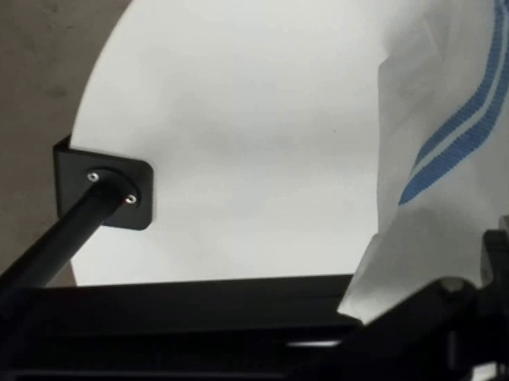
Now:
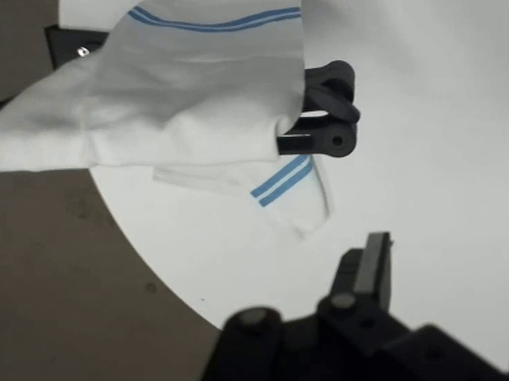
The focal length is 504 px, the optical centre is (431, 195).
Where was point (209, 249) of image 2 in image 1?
hidden
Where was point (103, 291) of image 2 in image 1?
hidden
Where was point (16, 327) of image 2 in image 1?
out of view
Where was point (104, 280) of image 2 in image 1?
hidden
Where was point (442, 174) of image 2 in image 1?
hidden
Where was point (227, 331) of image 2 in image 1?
on the gripper
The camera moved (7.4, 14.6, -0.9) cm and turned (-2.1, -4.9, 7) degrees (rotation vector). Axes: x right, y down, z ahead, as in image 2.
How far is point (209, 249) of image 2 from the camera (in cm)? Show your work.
Match in image 1: hidden, so can't triangulate
Estimated depth ≈ 65.8 cm
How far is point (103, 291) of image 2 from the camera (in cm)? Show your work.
Match in image 1: hidden, so can't triangulate
Estimated depth ≈ 153.6 cm
